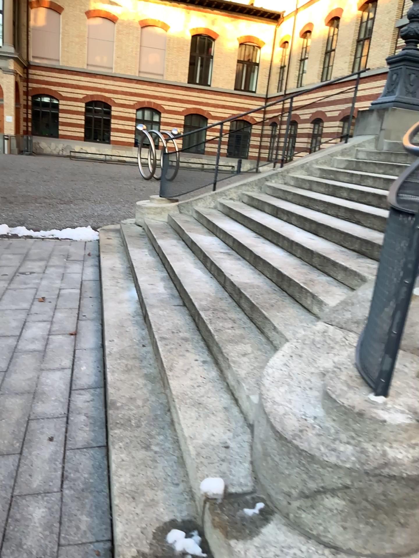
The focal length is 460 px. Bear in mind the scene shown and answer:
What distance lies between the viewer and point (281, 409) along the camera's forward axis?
1.77 meters

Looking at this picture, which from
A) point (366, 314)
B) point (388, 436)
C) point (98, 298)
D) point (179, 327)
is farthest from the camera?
point (98, 298)

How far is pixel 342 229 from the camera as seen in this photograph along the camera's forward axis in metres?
3.89

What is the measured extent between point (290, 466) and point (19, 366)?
223 centimetres

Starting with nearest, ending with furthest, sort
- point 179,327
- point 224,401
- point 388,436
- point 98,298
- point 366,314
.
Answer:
point 388,436 < point 366,314 < point 224,401 < point 179,327 < point 98,298

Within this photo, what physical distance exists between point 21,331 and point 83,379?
975mm

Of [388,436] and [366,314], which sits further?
[366,314]

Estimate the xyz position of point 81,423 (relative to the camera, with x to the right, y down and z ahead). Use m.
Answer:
(-0.72, 0.84, 2.57)

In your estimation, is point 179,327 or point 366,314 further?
point 179,327

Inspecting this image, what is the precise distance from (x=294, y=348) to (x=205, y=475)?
2.38 ft

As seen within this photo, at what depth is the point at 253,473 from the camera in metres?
1.87

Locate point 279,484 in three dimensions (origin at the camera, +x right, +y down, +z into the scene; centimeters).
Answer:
(26, 77, 166)

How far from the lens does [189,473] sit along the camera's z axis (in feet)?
6.55

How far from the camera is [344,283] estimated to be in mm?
3094

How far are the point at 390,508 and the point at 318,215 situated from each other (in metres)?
3.38

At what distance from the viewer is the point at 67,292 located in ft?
15.1

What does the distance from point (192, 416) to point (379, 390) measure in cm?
93

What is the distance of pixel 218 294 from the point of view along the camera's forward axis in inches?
143

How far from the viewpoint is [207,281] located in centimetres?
394

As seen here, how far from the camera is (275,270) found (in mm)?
3637

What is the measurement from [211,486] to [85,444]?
3.05ft

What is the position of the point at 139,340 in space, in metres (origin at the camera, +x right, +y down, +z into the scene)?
(-0.51, 0.49, 3.35)

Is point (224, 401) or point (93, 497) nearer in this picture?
point (93, 497)
